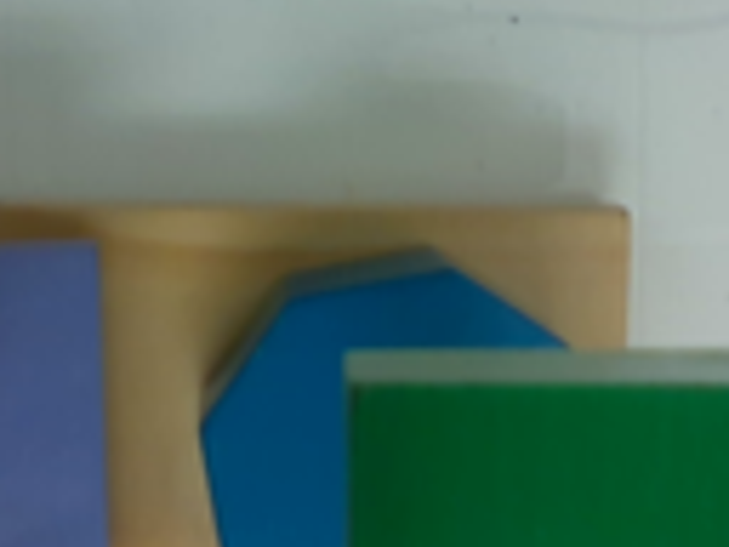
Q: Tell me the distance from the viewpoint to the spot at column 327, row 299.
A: Estimated at 12.0 inches.
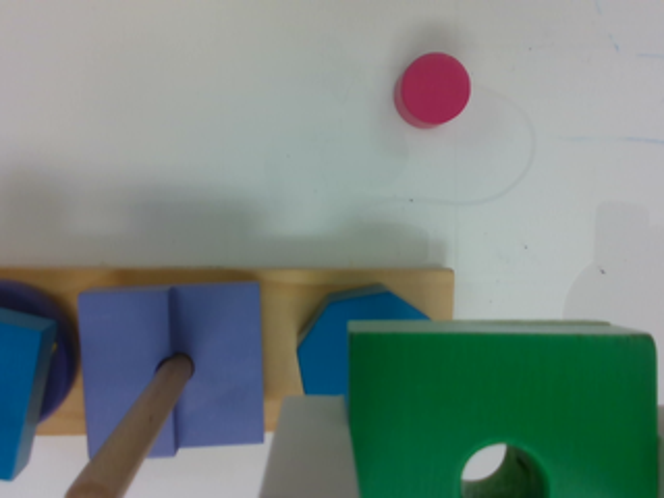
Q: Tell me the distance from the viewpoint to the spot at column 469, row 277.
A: Estimated at 13.9 inches.
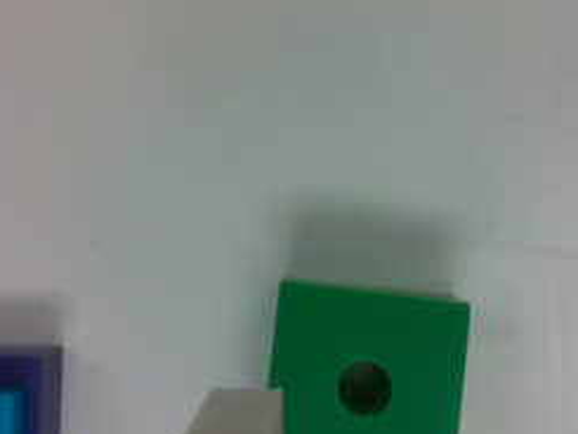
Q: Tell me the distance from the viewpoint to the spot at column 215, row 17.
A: Estimated at 9.9 inches.
